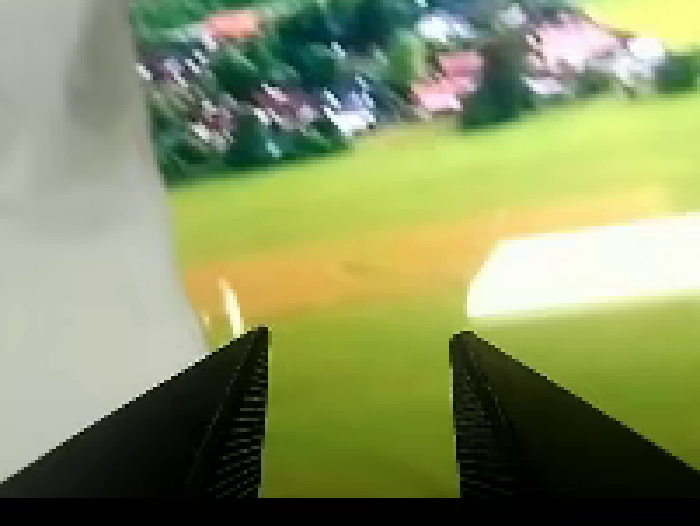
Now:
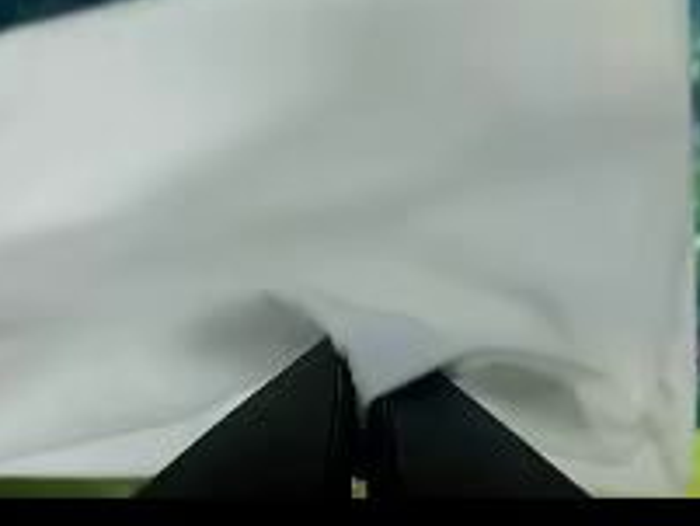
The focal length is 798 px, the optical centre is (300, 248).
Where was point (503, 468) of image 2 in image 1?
on the gripper
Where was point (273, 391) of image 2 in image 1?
on the gripper
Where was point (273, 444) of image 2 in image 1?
on the gripper
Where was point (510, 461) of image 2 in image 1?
on the gripper
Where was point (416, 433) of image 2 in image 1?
on the gripper
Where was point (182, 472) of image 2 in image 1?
on the gripper
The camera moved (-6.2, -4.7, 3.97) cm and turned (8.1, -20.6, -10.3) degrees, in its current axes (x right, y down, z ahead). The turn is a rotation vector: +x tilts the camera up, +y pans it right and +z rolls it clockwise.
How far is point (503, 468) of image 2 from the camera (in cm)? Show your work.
Same point in image 1: it moves with the camera, so can't triangulate
Depth by eye ≈ 11.1 cm
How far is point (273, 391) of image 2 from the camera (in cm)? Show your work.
Same point in image 1: it moves with the camera, so can't triangulate
Depth by eye ≈ 13.9 cm
